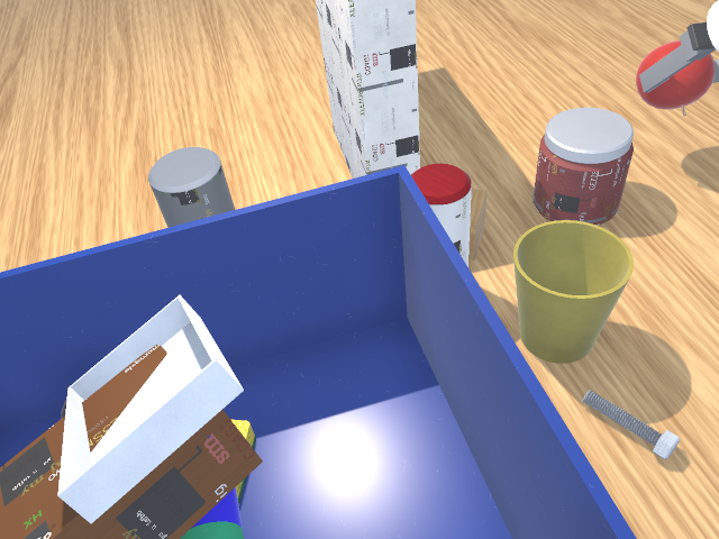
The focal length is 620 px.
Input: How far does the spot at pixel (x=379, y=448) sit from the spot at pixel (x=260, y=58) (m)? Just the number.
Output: 0.726
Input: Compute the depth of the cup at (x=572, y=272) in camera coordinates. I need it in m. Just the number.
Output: 0.548
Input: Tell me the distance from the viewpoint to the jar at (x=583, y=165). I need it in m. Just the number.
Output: 0.598
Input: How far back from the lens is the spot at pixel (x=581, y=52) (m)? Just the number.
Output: 0.908
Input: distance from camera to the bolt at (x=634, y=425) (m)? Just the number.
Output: 0.479
